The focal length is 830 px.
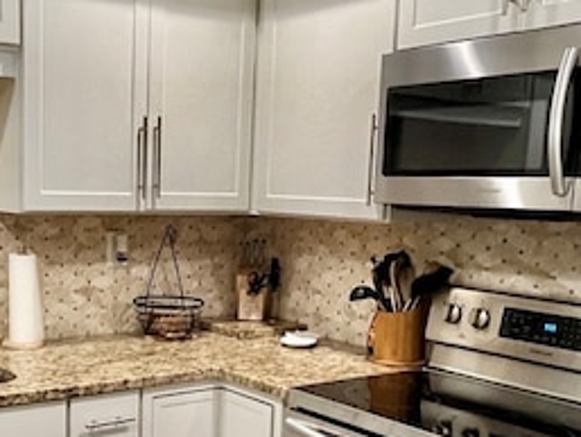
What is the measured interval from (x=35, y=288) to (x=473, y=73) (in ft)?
4.80

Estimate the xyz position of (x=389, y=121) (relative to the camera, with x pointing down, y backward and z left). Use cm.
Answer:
(-27, -247, -27)

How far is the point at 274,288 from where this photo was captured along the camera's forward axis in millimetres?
3245

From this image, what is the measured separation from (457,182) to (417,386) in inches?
23.0

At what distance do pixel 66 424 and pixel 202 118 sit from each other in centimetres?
116

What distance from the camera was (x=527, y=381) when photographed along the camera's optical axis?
2410 mm

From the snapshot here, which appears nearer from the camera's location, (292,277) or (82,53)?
(82,53)

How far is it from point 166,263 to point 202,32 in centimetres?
84

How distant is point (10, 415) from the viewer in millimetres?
2068

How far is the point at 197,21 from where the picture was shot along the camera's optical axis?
9.30 feet

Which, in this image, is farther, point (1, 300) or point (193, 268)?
point (193, 268)

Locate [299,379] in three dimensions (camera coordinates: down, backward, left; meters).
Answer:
(0.46, -2.37, -0.02)

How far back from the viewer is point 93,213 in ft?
9.11

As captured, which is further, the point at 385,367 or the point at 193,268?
the point at 193,268

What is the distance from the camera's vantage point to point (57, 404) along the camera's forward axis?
7.08 ft

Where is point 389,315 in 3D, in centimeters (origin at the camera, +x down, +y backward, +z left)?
(31, -266, -31)

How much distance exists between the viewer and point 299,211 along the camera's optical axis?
2794 millimetres

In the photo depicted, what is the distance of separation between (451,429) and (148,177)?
4.22 ft

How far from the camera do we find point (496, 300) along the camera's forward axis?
2.52 metres

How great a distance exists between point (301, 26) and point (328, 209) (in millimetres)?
608

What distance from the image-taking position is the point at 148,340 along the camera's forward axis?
2836 mm
